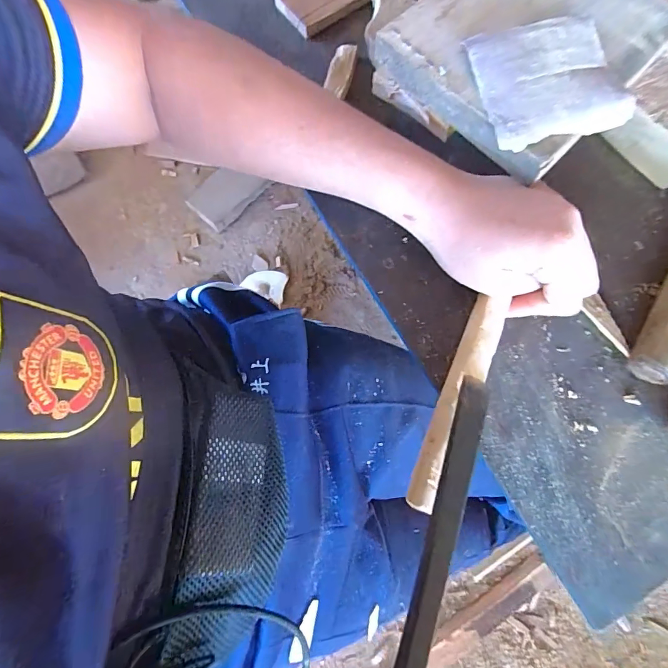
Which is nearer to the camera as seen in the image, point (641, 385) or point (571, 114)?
point (571, 114)

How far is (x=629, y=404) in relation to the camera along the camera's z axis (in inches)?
10.53

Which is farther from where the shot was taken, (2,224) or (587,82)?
(587,82)

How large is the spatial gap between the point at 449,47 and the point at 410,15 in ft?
0.122

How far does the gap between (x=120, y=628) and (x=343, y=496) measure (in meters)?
0.220

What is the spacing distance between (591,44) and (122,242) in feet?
3.667

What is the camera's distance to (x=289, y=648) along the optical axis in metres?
0.405

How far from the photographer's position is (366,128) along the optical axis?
0.886 feet

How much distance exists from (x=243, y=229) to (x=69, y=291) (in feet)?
3.016

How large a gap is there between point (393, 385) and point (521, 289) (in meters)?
0.219

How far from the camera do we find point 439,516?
0.652 ft

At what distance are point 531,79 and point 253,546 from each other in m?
0.372

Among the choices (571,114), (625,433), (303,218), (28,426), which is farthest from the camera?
(303,218)

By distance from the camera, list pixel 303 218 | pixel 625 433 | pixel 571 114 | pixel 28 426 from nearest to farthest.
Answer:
pixel 28 426
pixel 571 114
pixel 625 433
pixel 303 218

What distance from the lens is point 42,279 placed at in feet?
0.695

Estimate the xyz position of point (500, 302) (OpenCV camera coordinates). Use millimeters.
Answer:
(113, -21, 268)

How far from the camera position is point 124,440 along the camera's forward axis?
0.258m

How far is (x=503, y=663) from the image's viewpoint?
2.728ft

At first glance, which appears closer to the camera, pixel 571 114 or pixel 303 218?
pixel 571 114

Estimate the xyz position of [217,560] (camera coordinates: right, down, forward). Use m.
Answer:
(-0.081, 0.159, 0.289)

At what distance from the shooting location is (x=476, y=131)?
25.9 cm

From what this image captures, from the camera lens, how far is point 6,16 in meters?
0.222

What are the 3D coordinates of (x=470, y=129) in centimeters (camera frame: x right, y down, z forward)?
(9.1, -13.5, 26.3)
